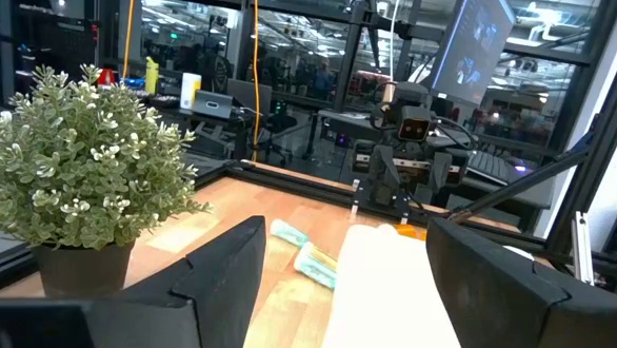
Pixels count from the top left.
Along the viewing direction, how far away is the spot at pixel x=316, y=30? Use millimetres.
3206 mm
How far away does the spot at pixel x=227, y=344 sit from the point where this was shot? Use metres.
0.076 m
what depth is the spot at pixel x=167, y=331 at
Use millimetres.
52 mm
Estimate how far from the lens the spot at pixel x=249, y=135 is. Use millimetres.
2067 mm
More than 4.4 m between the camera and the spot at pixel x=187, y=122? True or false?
False
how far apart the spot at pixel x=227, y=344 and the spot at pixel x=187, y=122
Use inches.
76.8 in
